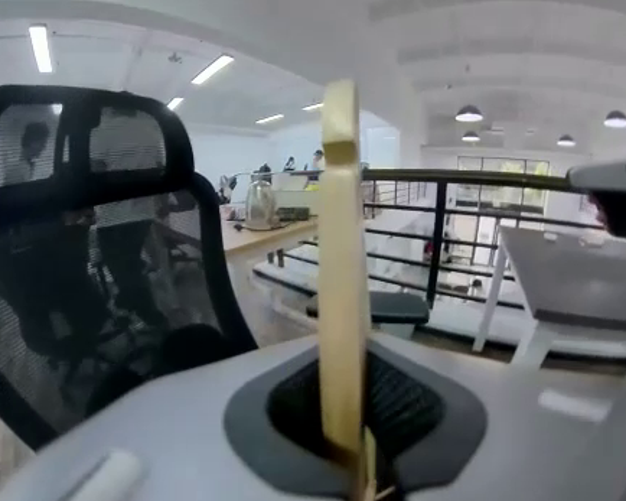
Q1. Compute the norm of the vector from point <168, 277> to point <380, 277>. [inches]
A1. approximately 55.4 inches

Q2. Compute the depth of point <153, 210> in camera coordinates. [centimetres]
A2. approximately 32.8 centimetres

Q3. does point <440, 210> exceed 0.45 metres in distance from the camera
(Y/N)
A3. Y

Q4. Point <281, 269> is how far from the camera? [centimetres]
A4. approximately 214.7 centimetres

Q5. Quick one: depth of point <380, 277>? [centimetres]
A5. approximately 153.9 centimetres

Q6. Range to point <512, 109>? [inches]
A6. approximately 146.6 inches

